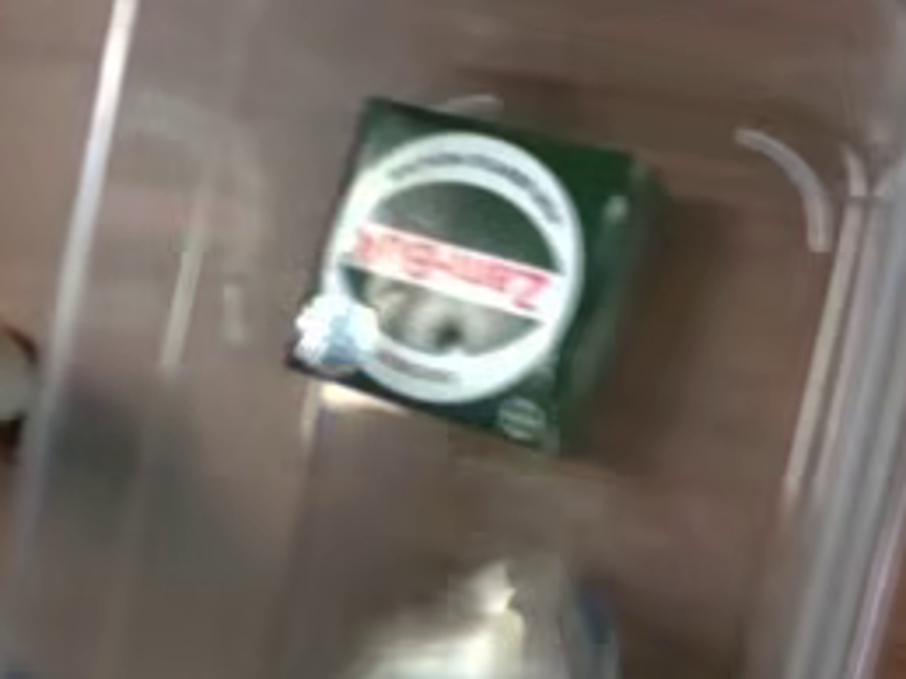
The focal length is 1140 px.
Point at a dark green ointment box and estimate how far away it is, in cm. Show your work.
Position in the image: (466, 299)
Opposite edges: (332, 222), (622, 314)
Apparent size = √((622 − 332)² + (314 − 222)²) = 304 px
True size ≈ 6.5 cm
Depth = focal length × true size ÷ apparent size = 1140 × 6.5 ÷ 304 = 24.4 cm
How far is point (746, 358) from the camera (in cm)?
24.8
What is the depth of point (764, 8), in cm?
24.8
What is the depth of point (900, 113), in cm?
23.9
